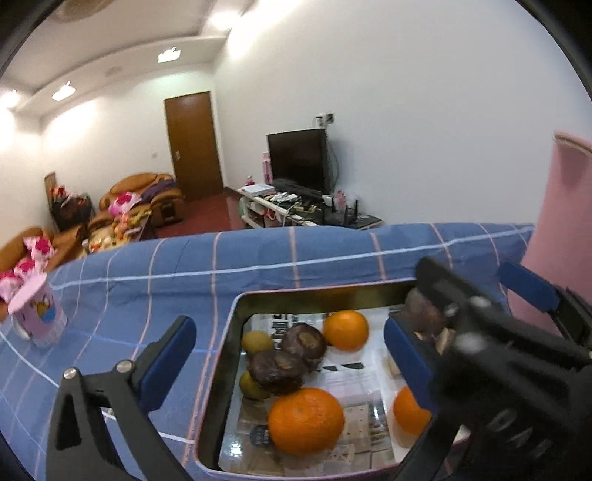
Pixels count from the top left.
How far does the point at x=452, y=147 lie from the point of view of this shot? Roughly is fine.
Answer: 75 centimeters
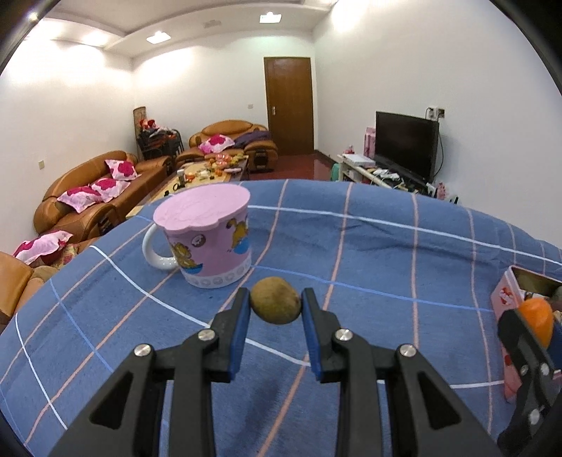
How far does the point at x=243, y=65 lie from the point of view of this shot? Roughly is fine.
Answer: 303 centimeters
